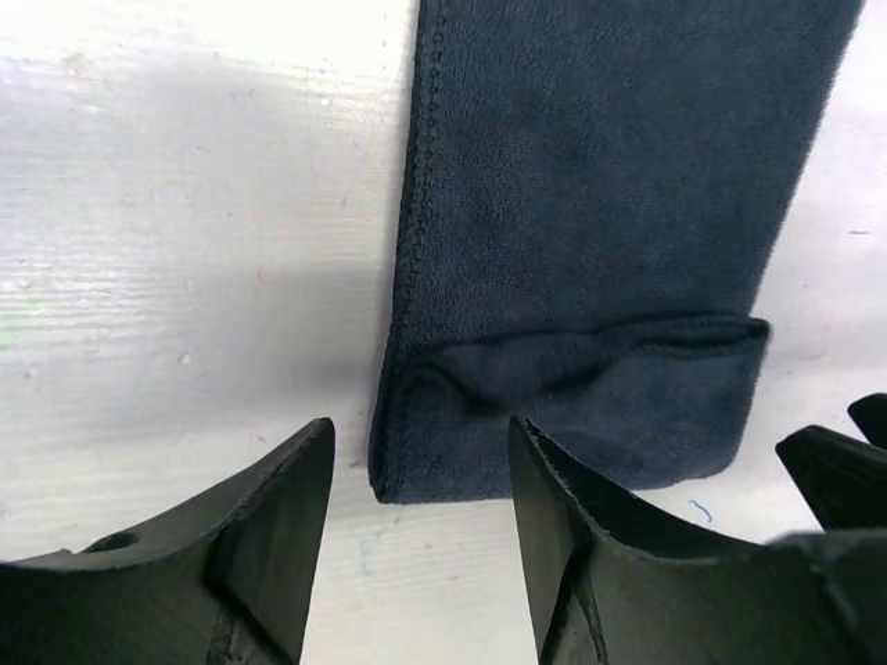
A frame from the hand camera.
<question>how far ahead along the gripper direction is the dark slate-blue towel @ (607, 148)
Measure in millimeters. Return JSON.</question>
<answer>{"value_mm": 76}</answer>
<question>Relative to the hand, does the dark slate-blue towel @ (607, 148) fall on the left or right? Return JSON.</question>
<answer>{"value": "right"}</answer>
